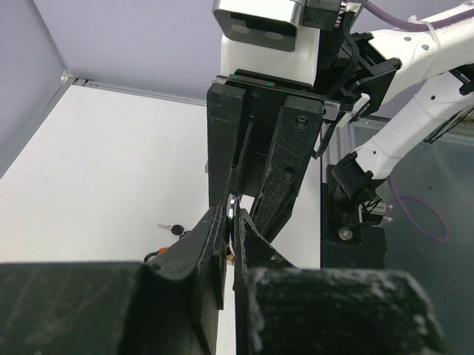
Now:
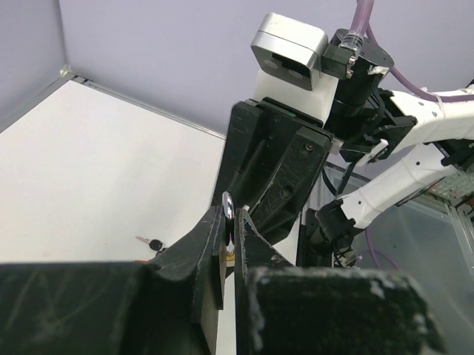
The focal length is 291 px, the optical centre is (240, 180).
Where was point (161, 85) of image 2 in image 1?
[156, 69]
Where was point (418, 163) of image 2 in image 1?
[433, 98]
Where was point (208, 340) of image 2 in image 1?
on the gripper
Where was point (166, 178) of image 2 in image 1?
[178, 162]
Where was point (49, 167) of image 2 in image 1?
[69, 174]
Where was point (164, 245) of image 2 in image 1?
[185, 229]
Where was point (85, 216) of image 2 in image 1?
[108, 214]
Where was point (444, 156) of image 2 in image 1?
[462, 83]
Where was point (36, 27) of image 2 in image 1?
[25, 41]
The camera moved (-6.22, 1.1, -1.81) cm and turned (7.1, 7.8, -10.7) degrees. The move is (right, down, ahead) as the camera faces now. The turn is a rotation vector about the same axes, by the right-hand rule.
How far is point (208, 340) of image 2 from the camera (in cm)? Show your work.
In image 1: it moves with the camera, so can't triangulate
Depth by eye ≈ 7.6 cm
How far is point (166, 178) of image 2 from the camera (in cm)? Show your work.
In image 1: (178, 162)
Lens distortion: small
Corrected for the turn = (178, 162) rotated by (-7.1, -7.8, 10.7) degrees = (137, 183)
Disparity in x = 137 - 166 = -29 px
Pixels from centre = 137 - 240 = -103 px
Depth = (focal length * move right - pixels from centre * move ahead) / disparity = (291 * (-6.22) - (-103) * (-1.81)) / (-29) = (-1810.02 - 186.43) / (-29) = -1996.45 / (-29) = 68.8 cm
